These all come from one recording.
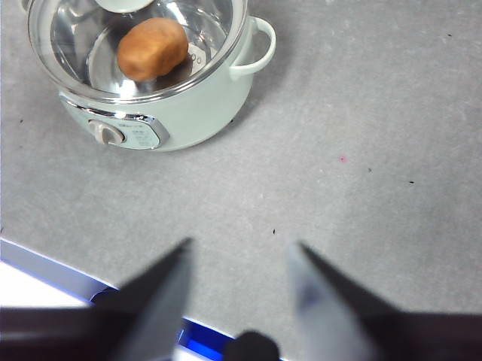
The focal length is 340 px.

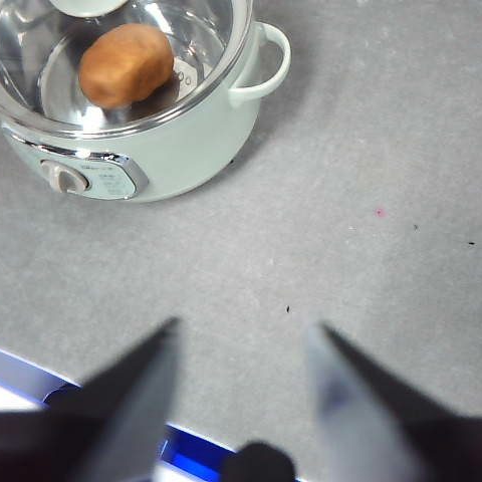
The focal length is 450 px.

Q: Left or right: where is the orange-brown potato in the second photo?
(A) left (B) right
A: A
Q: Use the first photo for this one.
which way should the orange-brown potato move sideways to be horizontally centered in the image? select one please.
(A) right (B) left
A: A
